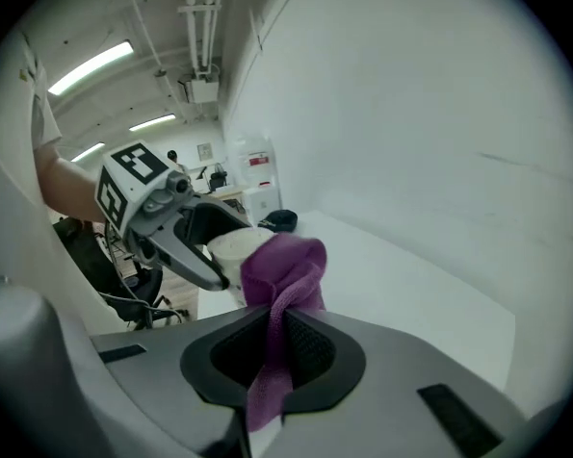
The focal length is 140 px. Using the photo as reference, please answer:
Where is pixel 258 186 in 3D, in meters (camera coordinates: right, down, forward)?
(-0.252, -0.389, 1.276)

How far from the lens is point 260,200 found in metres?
1.26

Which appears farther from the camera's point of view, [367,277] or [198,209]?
[367,277]

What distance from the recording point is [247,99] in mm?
1361

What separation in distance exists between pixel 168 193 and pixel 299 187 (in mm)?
906

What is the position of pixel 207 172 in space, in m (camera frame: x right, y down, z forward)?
(-2.692, -1.942, 4.443)

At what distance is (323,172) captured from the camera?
2.351 feet

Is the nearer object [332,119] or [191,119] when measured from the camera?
[332,119]

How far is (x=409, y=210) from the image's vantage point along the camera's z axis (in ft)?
1.25

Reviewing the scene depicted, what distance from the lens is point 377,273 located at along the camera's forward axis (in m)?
0.35

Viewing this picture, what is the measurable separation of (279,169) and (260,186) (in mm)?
234

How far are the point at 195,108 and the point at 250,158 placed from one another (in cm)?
395.2

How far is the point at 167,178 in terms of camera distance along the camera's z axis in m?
0.13

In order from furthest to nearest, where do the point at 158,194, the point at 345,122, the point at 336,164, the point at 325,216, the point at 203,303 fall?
the point at 325,216 → the point at 336,164 → the point at 345,122 → the point at 203,303 → the point at 158,194

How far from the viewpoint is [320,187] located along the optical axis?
772 mm

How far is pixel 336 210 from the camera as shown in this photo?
2.319 feet

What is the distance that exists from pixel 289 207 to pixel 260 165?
0.44 meters

